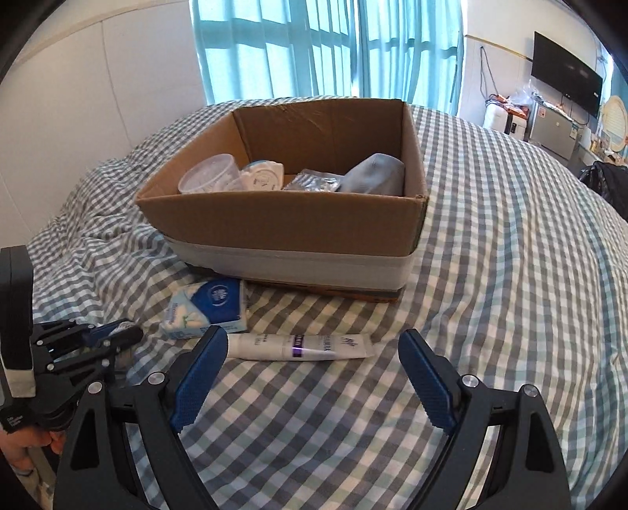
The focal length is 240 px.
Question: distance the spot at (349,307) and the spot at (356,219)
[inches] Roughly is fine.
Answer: 4 inches

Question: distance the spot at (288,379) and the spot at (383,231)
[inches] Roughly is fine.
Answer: 5 inches

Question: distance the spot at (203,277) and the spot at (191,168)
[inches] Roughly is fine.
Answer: 5 inches

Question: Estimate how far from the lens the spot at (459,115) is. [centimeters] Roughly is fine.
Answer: 146 centimeters

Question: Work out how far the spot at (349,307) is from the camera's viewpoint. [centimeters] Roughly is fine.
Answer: 20 centimeters

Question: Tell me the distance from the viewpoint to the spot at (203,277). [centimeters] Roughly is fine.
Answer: 23 centimeters

